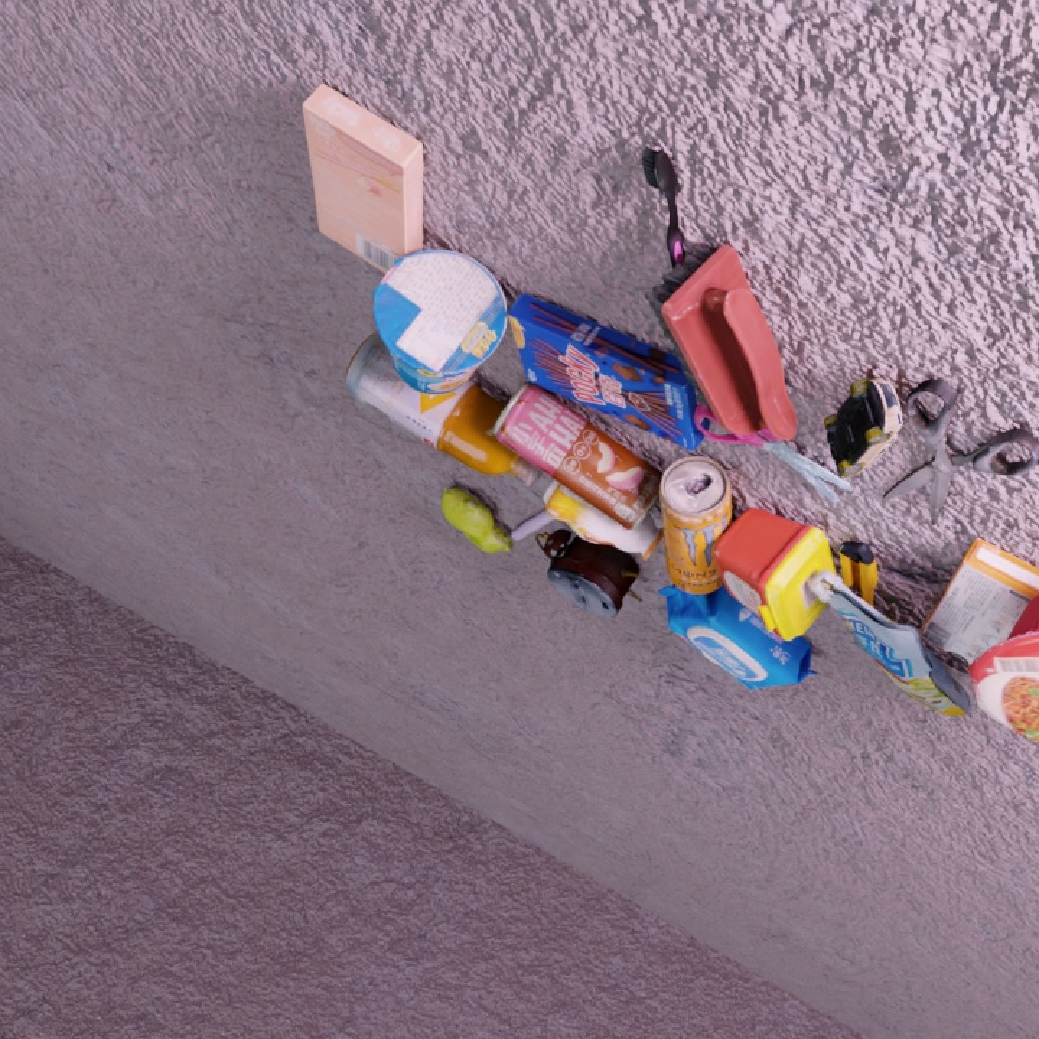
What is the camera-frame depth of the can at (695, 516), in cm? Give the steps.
Opposite edges: (695, 455), (695, 594)
Physical size across the line of sight ~ 11.7 cm
Apparent size = 594 - 455 = 139 px
Focal length ~ 1320 px
Distance from the camera = focal length * physical size / apparent size = 1320 * 11.7 / 139 = 111.1 cm
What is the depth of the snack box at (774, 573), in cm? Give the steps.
Opposite edges: (732, 522), (823, 611)
Physical size across the line of sight ~ 10.4 cm
Apparent size = sqrt((823 - 732)**2 + (611 - 522)**2) = 127 px
Distance from the camera = focal length * physical size / apparent size = 1320 * 10.4 / 127 = 108.1 cm
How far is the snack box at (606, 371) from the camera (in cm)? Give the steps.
Opposite edges: (510, 325), (698, 404)
Physical size across the line of sight ~ 15.5 cm
Apparent size = sqrt((698 - 510)**2 + (404 - 325)**2) = 204 px
Distance from the camera = focal length * physical size / apparent size = 1320 * 15.5 / 204 = 100.3 cm
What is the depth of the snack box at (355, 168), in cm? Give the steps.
Opposite edges: (359, 104), (381, 271)
Physical size across the line of sight ~ 12.4 cm
Apparent size = sqrt((381 - 359)**2 + (271 - 104)**2) = 168 px
Distance from the camera = focal length * physical size / apparent size = 1320 * 12.4 / 168 = 97.4 cm
